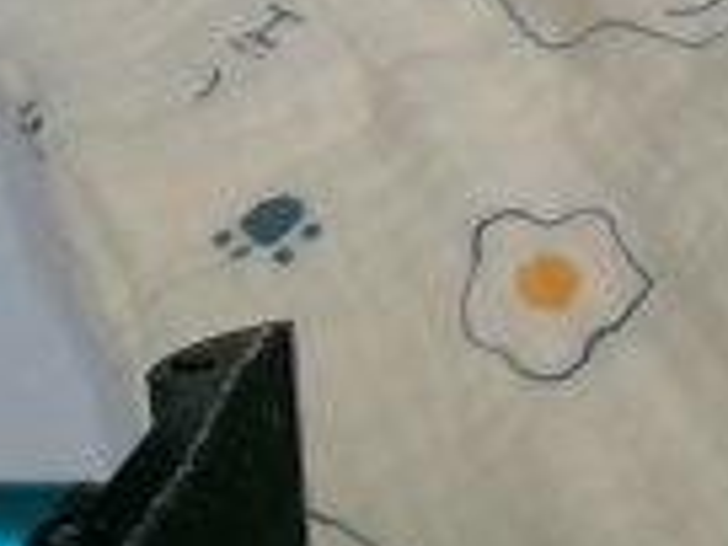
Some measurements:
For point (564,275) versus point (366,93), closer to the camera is point (564,275).
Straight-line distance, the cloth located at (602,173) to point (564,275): 2.0 centimetres.
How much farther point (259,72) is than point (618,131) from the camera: 3.8 centimetres.
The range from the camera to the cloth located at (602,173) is 17.8 centimetres.
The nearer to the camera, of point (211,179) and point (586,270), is point (586,270).
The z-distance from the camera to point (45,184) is 21.6 centimetres.
